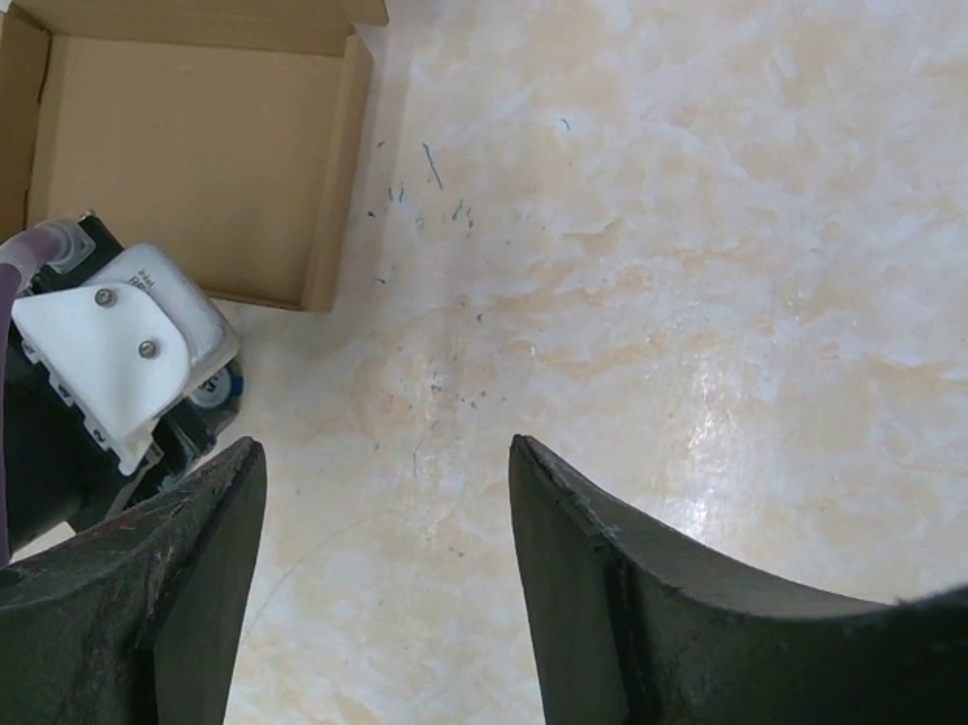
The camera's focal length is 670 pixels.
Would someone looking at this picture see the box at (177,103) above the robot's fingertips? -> yes
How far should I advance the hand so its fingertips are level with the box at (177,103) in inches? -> 10.3
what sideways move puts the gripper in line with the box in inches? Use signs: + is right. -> -4.7
